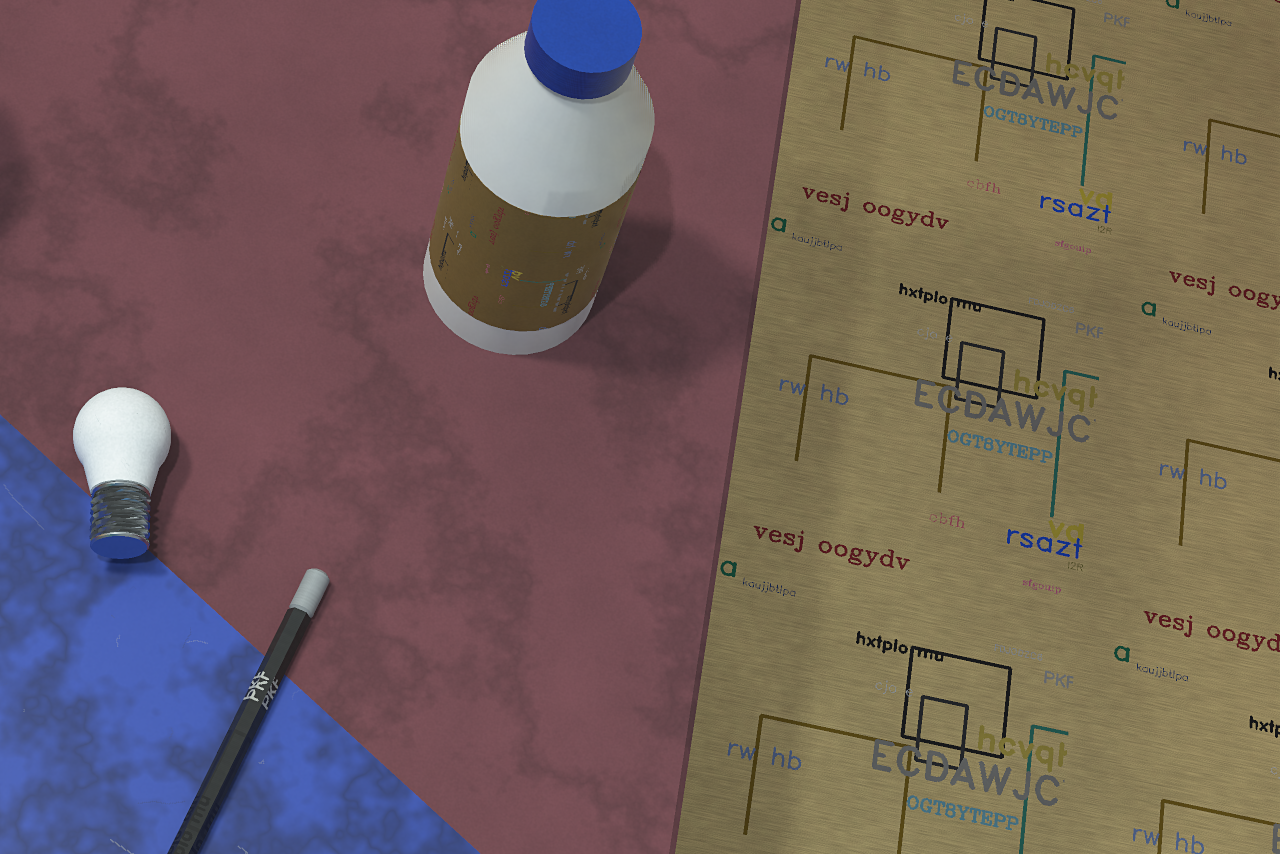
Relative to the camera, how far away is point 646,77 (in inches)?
39.46

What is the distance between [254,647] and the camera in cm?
88.9

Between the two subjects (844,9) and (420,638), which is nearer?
(420,638)

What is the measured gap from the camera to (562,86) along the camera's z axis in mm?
840

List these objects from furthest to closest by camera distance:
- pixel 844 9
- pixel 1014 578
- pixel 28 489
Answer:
pixel 844 9
pixel 1014 578
pixel 28 489

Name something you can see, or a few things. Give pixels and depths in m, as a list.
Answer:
- bulb (121, 466): 0.881 m

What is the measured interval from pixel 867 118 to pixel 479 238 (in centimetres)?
105.8

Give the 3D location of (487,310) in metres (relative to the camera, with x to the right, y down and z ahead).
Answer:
(-0.045, -0.034, 0.927)

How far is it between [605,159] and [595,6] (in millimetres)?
44

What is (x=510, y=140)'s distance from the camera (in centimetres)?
85.9

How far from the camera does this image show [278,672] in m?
0.880

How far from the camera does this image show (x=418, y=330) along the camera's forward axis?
3.101ft

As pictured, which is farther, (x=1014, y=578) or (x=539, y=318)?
(x=1014, y=578)

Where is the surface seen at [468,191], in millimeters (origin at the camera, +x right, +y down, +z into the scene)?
(-48, -66, 886)

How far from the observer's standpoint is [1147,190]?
1.946 metres

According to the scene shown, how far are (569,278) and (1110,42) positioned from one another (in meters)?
1.146

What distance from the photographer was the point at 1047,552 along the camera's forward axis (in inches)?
71.52

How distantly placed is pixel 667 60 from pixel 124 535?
25.1 cm
